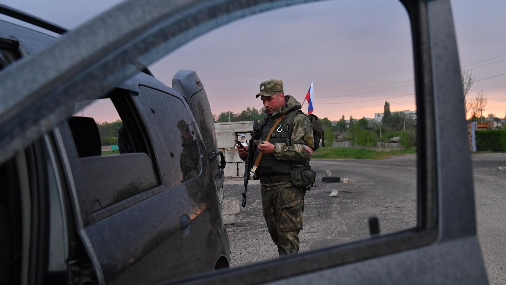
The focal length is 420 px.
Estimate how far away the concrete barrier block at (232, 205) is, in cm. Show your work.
Edges: (222, 206), (239, 206)
Real size ≈ 27.7 cm
Size in the image = 239 - 222 = 17 px
Distance from the camera = focal length × real size / size in the image = 420 × 27.7 / 17 = 684.4 cm
